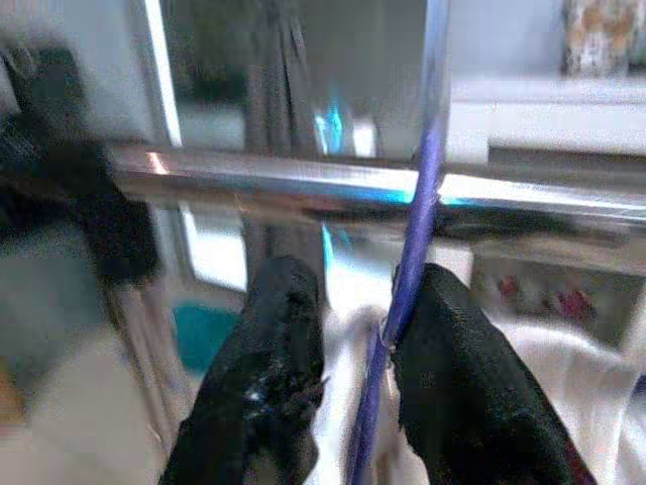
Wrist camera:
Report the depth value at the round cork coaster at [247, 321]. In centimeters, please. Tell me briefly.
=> I don't see a round cork coaster.
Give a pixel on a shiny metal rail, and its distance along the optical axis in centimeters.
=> [334, 183], 12 cm
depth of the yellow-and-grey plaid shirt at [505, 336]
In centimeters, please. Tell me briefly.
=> I can't see the yellow-and-grey plaid shirt here.
